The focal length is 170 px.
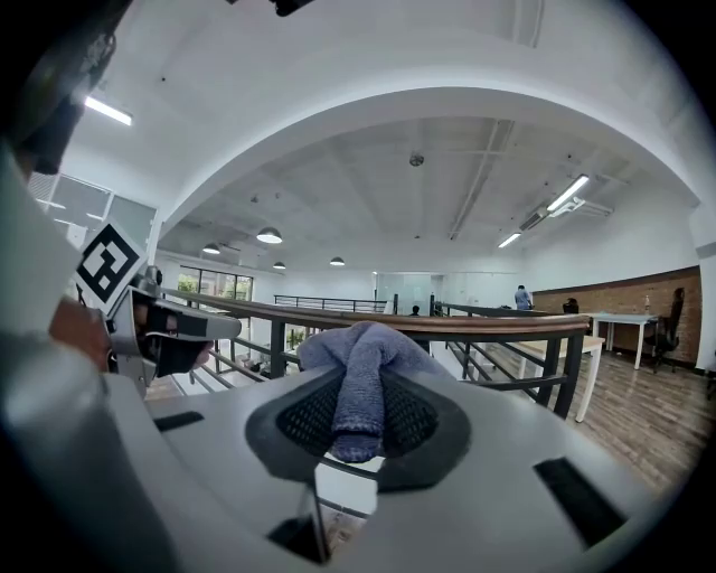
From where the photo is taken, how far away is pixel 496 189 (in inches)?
115.09

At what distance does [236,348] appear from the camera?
6821mm

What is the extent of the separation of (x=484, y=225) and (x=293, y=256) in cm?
832.6

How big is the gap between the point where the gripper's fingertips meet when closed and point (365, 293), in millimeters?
7502

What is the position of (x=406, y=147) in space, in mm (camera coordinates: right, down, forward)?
(866, -2469, 2533)

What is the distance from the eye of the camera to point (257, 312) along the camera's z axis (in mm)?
845

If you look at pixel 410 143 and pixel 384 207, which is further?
pixel 384 207

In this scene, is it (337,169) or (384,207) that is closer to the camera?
(337,169)

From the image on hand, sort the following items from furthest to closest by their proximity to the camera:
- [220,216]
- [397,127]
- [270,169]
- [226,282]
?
[226,282]
[220,216]
[270,169]
[397,127]

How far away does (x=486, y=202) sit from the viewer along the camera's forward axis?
346.7 cm

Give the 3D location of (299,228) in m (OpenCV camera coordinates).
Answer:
(-2.323, -2.102, 6.213)

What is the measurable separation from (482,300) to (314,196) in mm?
6899

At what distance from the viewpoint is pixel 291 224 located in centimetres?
579.7

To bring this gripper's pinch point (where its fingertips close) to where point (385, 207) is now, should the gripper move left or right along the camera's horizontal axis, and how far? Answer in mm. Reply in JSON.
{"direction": "right", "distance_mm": 795}

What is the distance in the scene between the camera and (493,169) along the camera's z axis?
2.36 meters

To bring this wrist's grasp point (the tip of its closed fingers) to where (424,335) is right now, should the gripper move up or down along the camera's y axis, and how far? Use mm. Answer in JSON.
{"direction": "down", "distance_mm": 130}

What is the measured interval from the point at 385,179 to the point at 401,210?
4.924ft

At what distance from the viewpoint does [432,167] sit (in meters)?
2.93

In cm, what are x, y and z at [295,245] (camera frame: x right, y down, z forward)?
(-304.6, -179.8, 778.7)

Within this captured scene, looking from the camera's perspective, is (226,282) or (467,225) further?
(226,282)

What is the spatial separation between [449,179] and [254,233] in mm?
7058

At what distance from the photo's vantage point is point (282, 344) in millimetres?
779

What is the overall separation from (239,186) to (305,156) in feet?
6.84

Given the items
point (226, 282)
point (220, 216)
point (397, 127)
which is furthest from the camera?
point (226, 282)

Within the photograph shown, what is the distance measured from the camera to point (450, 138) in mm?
2122

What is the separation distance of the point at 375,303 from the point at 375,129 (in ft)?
20.44

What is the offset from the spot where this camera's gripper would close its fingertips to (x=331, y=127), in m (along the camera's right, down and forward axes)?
(-0.181, -1.127, 0.807)
